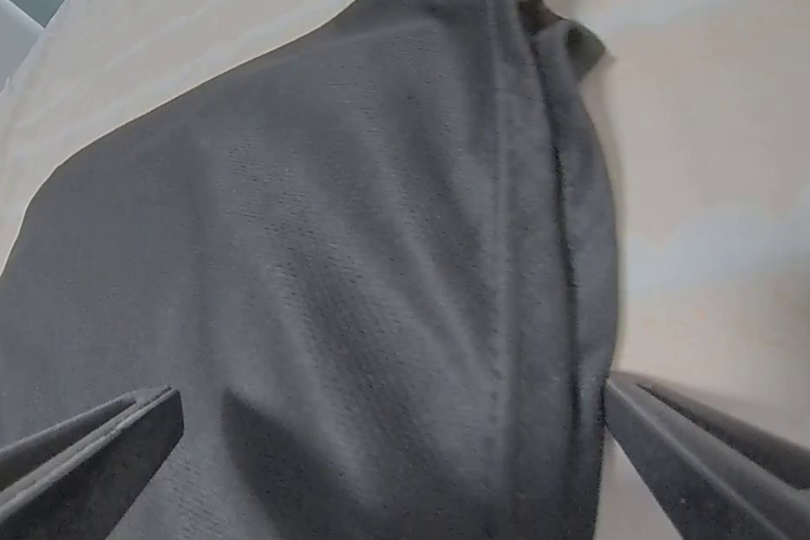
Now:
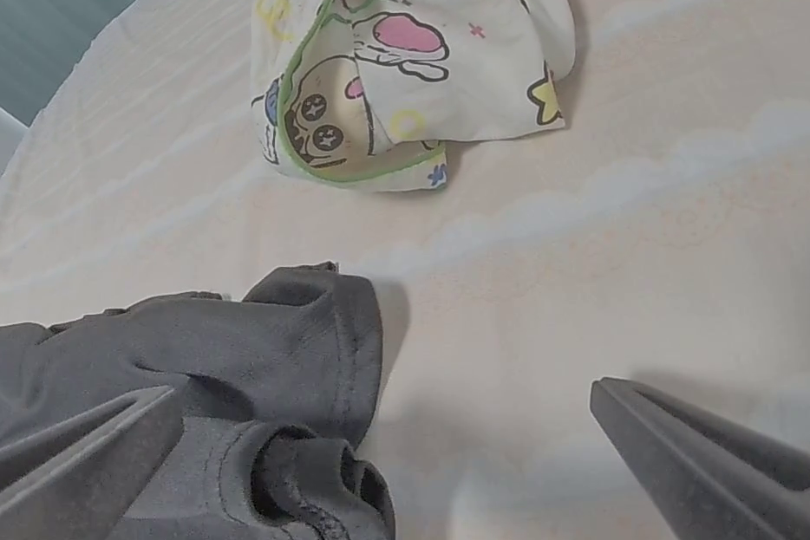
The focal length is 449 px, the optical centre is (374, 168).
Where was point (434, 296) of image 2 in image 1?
[723, 30]
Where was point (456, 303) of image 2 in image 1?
[753, 35]
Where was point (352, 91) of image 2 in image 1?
out of view
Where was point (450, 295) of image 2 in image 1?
[742, 28]
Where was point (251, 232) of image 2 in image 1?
hidden
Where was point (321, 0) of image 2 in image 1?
out of view
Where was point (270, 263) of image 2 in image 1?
hidden
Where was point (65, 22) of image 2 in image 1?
out of view
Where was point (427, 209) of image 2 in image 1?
out of view
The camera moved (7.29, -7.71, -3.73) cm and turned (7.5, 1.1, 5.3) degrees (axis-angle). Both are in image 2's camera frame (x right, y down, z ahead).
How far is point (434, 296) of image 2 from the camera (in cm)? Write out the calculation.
Same point in image 1: (723, 30)
Lens distortion: too large to triangulate
Depth by eye ≈ 14.8 cm
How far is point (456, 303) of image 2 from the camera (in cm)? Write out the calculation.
Same point in image 1: (753, 35)
Lens distortion: too large to triangulate
Depth by eye ≈ 14.3 cm
